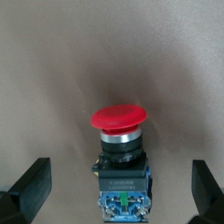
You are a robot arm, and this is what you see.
According to the wrist camera, the red button seen at (x=119, y=160) sits relative to the claw's center line at 0.005 m up.
